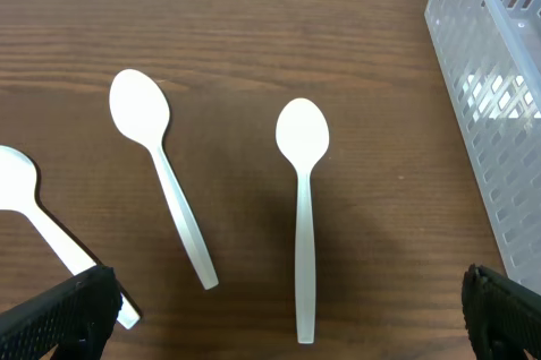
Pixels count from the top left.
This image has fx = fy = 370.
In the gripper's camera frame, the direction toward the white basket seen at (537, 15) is up.
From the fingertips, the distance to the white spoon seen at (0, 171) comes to 9 in.
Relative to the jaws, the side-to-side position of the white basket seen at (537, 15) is 9 in right.
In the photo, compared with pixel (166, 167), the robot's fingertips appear lower.
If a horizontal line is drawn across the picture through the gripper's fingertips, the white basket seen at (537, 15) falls above it.
